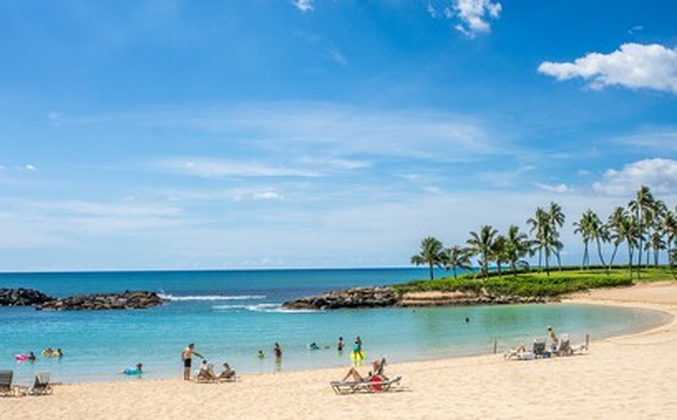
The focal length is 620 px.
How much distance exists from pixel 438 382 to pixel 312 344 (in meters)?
22.5

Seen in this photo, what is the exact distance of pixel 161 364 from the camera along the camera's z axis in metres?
36.5

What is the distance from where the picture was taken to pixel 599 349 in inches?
1135

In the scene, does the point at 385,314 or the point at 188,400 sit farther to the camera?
the point at 385,314

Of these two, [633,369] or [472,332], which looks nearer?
[633,369]

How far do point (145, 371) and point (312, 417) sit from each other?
2130 centimetres

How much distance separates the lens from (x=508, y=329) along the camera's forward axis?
165ft

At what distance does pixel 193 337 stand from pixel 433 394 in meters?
36.4

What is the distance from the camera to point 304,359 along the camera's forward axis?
1461 inches

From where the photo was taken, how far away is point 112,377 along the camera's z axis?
1277 inches

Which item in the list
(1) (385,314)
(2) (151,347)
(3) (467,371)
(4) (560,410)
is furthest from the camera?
(1) (385,314)

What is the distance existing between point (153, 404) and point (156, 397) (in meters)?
1.77

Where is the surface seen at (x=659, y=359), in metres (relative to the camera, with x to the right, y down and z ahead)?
(11.91, 5.55, 22.01)

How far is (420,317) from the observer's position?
6750 centimetres

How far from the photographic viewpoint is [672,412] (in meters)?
12.7

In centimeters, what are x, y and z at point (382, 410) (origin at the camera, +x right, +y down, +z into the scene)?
(117, 534, 1606)

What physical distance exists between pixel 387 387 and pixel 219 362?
19.5 metres

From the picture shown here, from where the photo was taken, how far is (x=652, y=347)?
88.7 feet

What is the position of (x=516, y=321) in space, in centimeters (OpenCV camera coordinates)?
(1707, 1069, 5767)

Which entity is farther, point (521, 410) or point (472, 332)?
point (472, 332)

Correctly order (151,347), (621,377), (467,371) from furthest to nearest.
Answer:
(151,347)
(467,371)
(621,377)

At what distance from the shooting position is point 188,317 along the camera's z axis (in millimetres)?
74821

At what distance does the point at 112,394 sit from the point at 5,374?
169 inches
